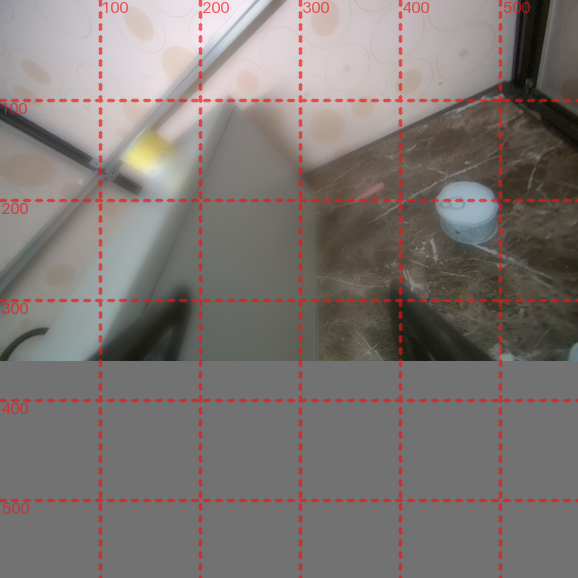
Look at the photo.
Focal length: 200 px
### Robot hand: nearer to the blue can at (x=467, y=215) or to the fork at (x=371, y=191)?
the blue can

